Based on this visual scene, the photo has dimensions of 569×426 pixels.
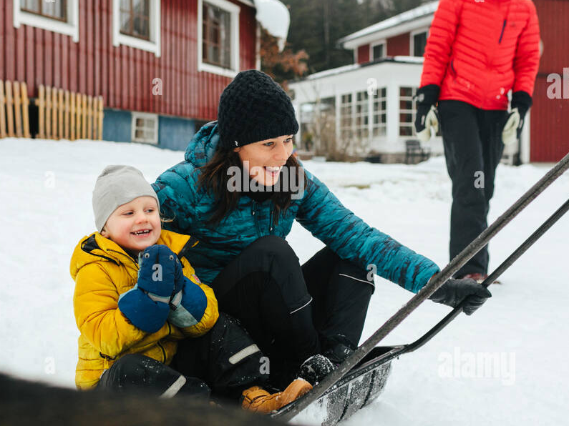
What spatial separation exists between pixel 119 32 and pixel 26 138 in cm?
298

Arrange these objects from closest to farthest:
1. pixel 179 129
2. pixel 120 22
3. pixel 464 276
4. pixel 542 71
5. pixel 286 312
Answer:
pixel 286 312 < pixel 464 276 < pixel 120 22 < pixel 179 129 < pixel 542 71

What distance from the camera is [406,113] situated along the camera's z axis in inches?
789

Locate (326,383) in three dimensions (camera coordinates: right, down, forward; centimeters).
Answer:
(10, 43, 169)

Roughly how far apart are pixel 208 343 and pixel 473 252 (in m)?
0.84

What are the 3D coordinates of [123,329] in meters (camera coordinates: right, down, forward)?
(-0.42, 0.31, 1.75)

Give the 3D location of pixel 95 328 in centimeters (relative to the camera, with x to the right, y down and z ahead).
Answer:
(-50, 31, 177)

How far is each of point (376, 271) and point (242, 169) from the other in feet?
1.82

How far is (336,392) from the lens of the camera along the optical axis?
6.04ft

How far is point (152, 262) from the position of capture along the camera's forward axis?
174 centimetres

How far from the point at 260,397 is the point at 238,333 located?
0.20 m

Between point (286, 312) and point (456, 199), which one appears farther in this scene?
point (456, 199)

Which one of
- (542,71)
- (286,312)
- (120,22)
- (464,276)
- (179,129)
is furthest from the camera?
(542,71)

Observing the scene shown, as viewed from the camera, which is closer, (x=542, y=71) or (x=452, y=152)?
(x=452, y=152)

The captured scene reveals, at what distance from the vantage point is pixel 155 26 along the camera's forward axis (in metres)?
12.0

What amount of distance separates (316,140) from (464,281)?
39.3 ft

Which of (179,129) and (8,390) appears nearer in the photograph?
(8,390)

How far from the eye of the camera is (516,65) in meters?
4.18

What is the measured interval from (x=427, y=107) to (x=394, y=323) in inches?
108

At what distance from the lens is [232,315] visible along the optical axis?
6.87 ft

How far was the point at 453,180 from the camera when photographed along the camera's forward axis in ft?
13.0

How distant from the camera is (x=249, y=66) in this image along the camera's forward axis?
15066 mm

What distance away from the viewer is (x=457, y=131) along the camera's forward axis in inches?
155
